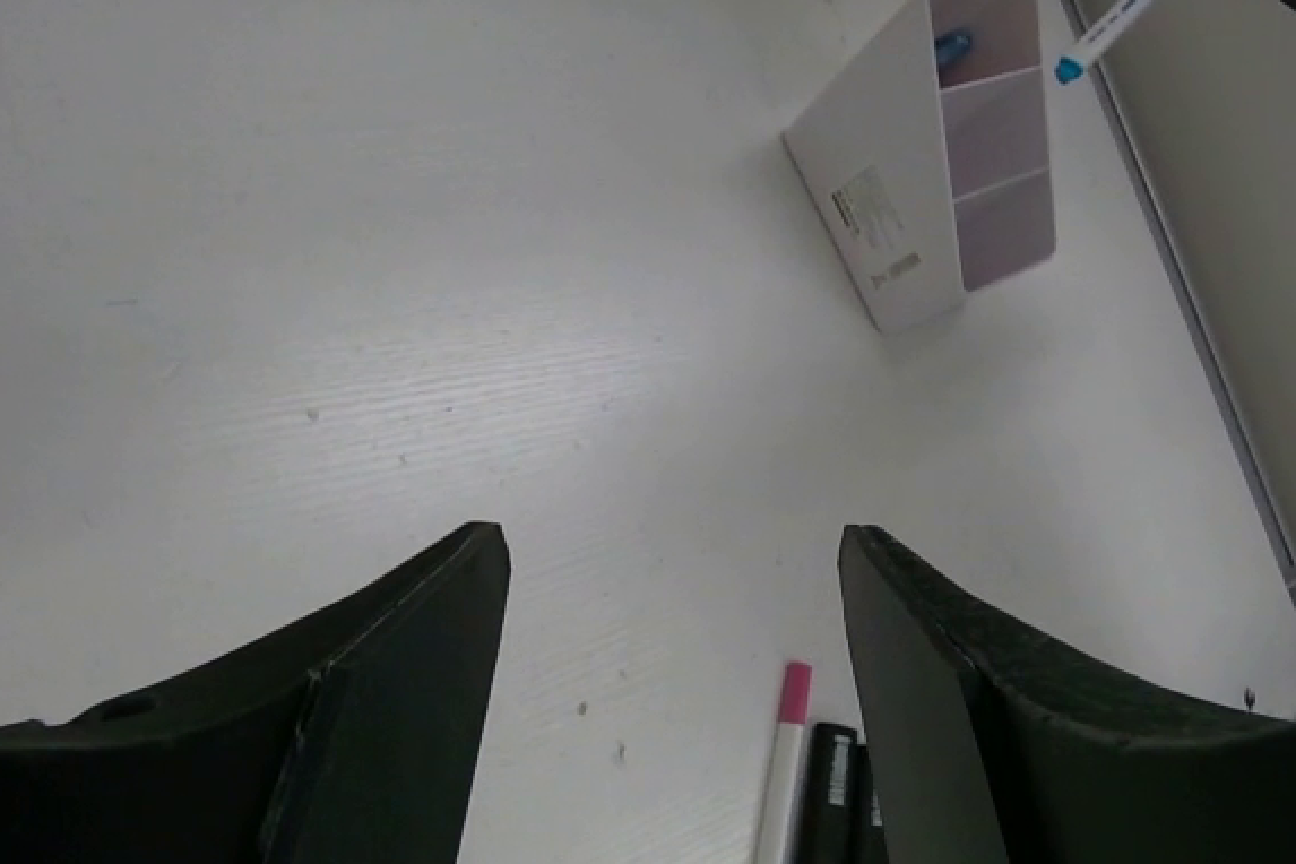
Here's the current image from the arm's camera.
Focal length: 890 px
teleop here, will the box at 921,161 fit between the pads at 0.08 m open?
No

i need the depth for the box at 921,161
0.459 m

